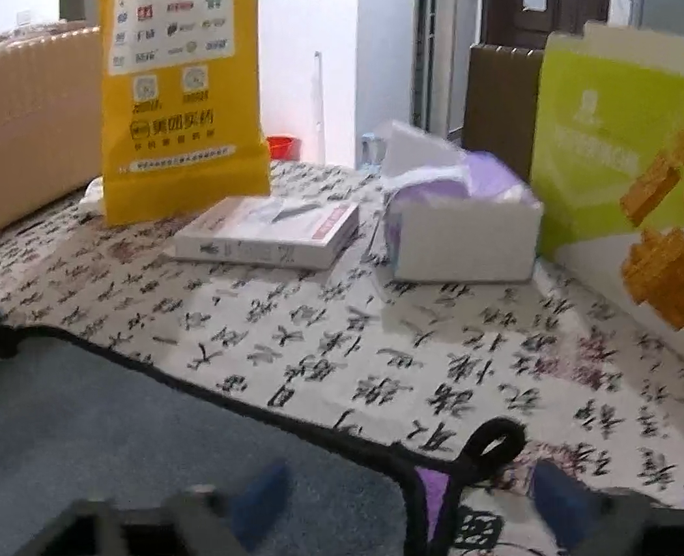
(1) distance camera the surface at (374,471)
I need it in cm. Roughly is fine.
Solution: 18
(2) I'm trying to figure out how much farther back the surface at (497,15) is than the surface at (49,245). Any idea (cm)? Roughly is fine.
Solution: 353
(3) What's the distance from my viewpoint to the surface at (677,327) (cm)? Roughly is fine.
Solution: 25
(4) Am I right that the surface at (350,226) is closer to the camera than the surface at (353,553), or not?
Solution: no
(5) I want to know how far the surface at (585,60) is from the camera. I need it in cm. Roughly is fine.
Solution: 28
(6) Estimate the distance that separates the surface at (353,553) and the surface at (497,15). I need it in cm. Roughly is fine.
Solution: 487
